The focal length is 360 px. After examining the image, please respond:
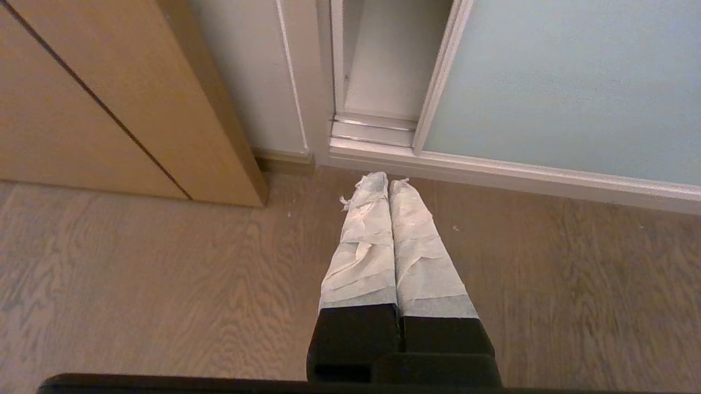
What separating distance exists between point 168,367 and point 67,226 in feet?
1.246

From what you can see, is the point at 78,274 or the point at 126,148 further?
the point at 78,274

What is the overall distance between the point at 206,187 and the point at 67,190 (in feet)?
1.168

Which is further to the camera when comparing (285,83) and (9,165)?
(9,165)

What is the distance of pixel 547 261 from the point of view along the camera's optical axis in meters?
0.730

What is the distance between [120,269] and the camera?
704 mm

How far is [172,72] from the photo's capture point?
1.323 ft

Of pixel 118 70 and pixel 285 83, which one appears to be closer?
pixel 118 70

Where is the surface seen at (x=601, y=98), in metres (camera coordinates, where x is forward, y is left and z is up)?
(0.543, -0.383, 0.161)

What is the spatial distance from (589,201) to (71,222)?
112.1 centimetres

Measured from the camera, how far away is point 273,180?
0.791 metres

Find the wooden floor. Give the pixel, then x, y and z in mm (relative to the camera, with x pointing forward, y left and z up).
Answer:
(164, 285), at (693, 369, -163)

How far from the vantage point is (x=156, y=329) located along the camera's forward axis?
661 mm

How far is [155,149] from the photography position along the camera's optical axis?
567 mm

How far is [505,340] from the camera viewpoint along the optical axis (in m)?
0.666

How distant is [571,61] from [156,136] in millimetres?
608

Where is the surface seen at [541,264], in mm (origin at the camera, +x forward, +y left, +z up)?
(726, -386, -127)

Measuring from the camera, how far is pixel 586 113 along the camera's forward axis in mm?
579
